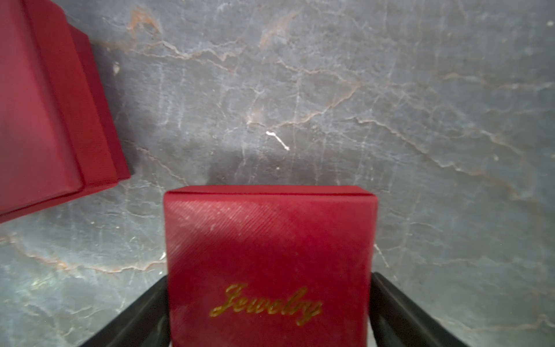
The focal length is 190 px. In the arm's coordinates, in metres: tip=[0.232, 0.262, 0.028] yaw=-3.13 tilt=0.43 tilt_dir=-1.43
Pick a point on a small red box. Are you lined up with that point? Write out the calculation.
Small red box: at (270, 248)
Spot straight below the gripper: (273, 283)
Offset right in the image: about 0.000 m
Offset up in the image: about 0.024 m
Image right, in the arm's axes = (cos(yaw), sin(yaw)) = (cos(-3.13), sin(-3.13)) = (-1.000, -0.012)
Image up, in the arm's axes = (-sin(yaw), cos(yaw)) = (0.012, -1.000)
Move = offset right * image right + offset up * image up = 0.000 * (-1.000, -0.012) + 0.024 * (0.012, -1.000) = (0.000, -0.024) m
Goal = tip + move = (0.232, 0.262) + (0.000, -0.024) = (0.232, 0.238) m
Length of the move = sqrt(0.000^2 + (-0.024)^2) = 0.024 m
Lined up (within 0.02 m)? 0.024 >= 0.02, so no
